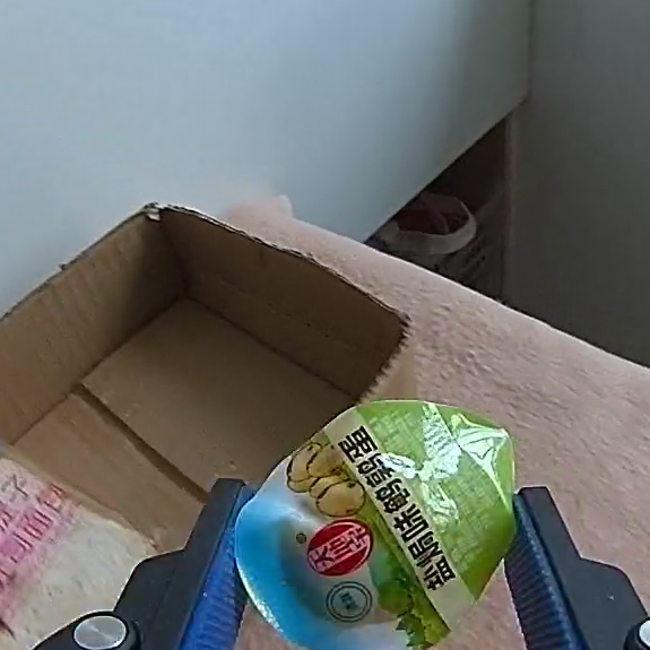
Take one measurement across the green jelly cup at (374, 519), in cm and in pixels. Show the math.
Physical span ≈ 3.9 cm
Edge pixels: (291, 456), (478, 599)
Span in pixels = √((478 - 291)² + (599 - 456)²) = 235 px
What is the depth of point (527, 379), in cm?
31.2
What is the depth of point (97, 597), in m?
0.221
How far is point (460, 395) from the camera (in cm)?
31.2
